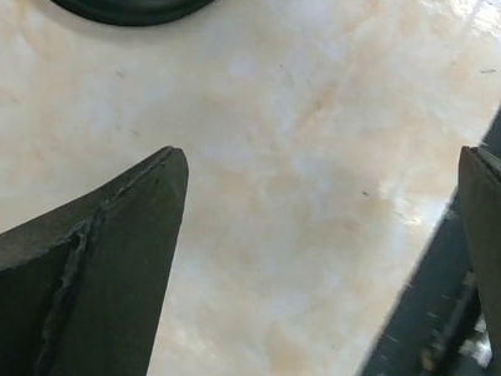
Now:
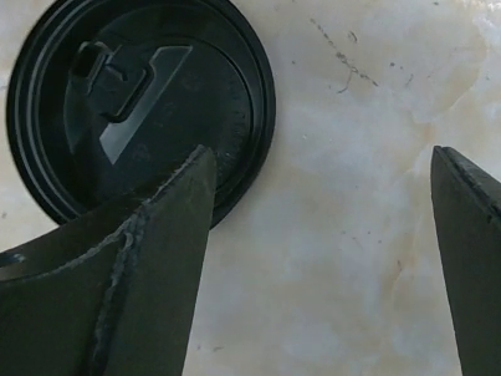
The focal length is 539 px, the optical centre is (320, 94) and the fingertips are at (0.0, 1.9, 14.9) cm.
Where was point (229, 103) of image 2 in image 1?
out of view
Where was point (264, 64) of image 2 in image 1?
out of view
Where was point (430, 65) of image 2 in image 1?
out of view
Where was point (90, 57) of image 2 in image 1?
out of view
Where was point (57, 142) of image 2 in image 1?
out of view
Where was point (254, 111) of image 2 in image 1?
out of view
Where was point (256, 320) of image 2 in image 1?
[179, 118]
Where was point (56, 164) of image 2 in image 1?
out of view
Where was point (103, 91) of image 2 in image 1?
out of view
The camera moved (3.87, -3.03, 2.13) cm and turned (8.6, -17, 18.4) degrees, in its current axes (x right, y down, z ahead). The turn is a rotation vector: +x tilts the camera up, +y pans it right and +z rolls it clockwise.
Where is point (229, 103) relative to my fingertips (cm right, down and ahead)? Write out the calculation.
Same point in image 1: out of view, so can't triangulate
Depth by eye ≈ 18.5 cm
Right of the camera = (x − centre x) × depth ÷ focal length = (229 − 320) × 18.5 ÷ 539 = -3.1 cm
Down from the camera = (y − centre y) × depth ÷ focal length = (103 − 94) × 18.5 ÷ 539 = 0.3 cm
Offset = (right, down, depth) − fingertips = (-3.1, 0.3, 18.5) − (0.0, 1.9, 14.9) = (-3.1, -1.6, 3.6) cm
Would closing now pinch that exact spot? no
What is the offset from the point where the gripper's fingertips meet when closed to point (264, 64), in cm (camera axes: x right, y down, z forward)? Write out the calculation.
Same point in image 1: out of view, so can't triangulate
Depth by eye ≈ 17.9 cm
Right of the camera = (x − centre x) × depth ÷ focal length = (264 − 320) × 17.9 ÷ 539 = -1.9 cm
Down from the camera = (y − centre y) × depth ÷ focal length = (64 − 94) × 17.9 ÷ 539 = -1.0 cm
Offset = (right, down, depth) − fingertips = (-1.9, -1.0, 17.9) − (0.0, 1.9, 14.9) = (-1.9, -2.9, 3.0) cm
Would closing now pinch that exact spot? no
